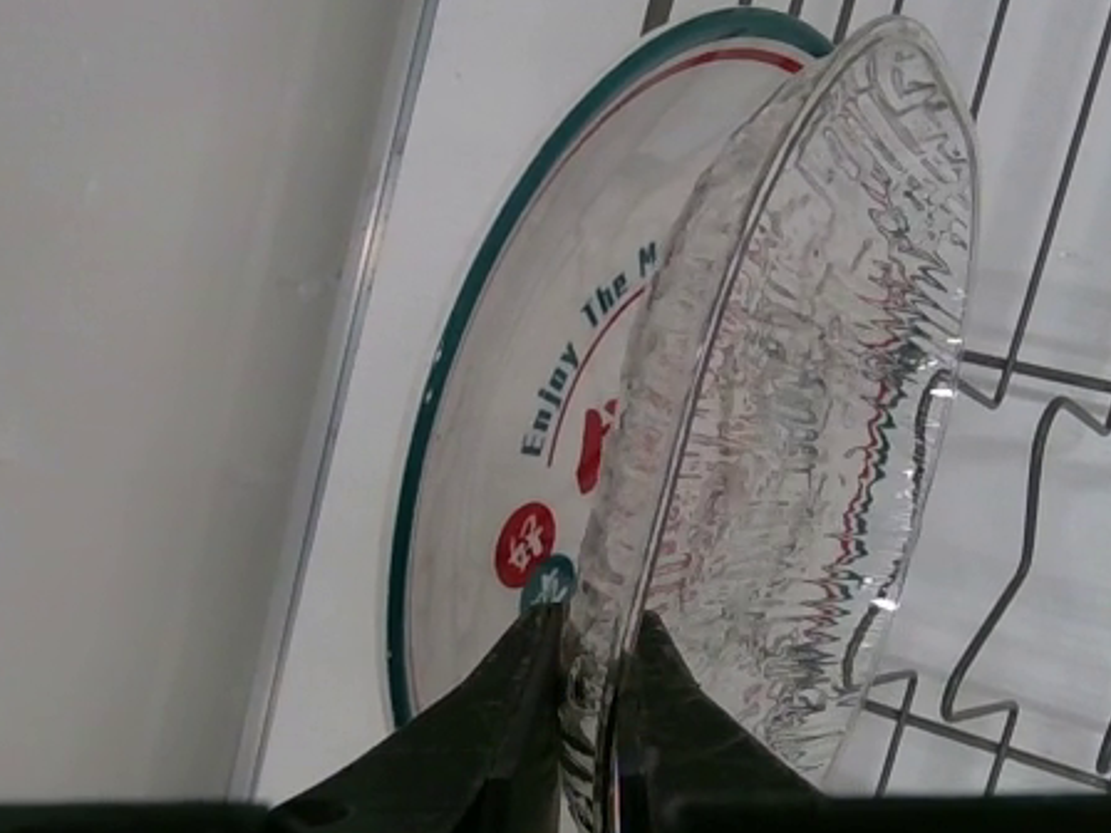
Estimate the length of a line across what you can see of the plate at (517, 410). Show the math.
Real size ≈ 12.9 cm
Edge pixels: (392, 698), (719, 10)
Size in the image = √((719 - 392)² + (698 - 10)²) = 762 px
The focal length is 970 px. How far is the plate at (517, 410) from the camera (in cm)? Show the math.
Distance from the camera = focal length · real size / size in the image = 970 · 12.9 / 762 = 16.4 cm
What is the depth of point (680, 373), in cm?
11.5
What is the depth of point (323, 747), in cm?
39.1
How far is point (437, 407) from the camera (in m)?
0.143
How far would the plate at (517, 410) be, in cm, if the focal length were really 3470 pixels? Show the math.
Distance from the camera = focal length · real size / size in the image = 3470 · 12.9 / 762 = 58.7 cm
